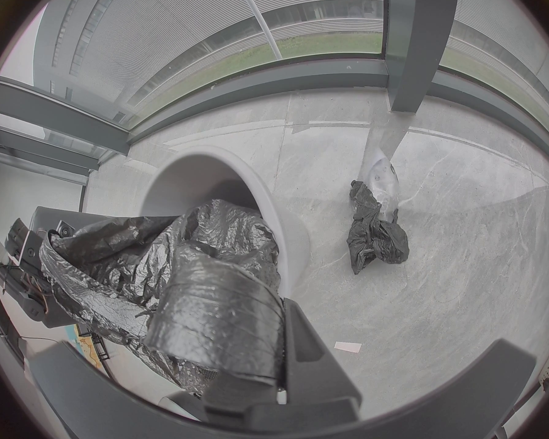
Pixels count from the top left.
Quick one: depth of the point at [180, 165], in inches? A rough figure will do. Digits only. 6
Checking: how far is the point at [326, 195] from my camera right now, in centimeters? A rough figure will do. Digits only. 32
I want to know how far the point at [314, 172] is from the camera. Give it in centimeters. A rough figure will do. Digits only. 34
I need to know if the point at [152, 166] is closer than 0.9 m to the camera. Yes.
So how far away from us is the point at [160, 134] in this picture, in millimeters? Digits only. 636
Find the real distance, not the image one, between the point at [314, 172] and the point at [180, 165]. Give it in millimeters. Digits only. 269
